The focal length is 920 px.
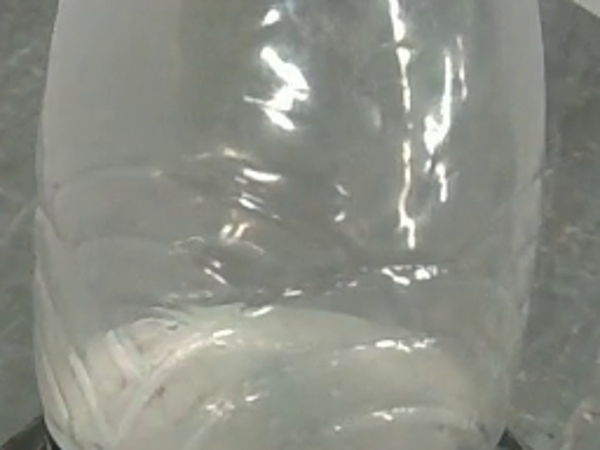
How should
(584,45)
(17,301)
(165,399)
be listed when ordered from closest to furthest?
(165,399) → (17,301) → (584,45)

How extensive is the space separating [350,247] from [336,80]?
1.6cm

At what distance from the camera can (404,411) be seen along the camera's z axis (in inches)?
3.35

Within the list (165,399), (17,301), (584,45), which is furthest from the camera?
(584,45)

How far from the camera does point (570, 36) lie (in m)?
0.743

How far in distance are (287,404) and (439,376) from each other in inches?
0.66

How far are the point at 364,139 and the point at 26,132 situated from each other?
57.1cm

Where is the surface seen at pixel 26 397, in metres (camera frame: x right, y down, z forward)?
(-0.157, 0.099, 0.517)

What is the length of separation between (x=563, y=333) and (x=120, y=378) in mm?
539

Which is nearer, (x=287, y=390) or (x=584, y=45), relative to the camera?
(x=287, y=390)

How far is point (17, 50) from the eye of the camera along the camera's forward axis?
2.178 feet

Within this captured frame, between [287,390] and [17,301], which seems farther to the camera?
[17,301]

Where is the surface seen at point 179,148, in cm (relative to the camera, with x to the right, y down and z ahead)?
(-1.2, -0.7, 8.9)

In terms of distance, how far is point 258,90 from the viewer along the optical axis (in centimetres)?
9.0

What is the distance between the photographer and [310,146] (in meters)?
0.088

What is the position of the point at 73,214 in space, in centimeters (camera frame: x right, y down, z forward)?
(-2.2, -0.1, 9.0)

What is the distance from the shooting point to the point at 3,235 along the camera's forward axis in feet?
1.890

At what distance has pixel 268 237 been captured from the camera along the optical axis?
3.40 inches

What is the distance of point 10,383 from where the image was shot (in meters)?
0.521

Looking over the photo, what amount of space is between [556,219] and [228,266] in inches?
22.91

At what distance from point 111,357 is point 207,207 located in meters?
0.017

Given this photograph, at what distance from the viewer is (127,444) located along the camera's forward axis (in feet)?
0.264
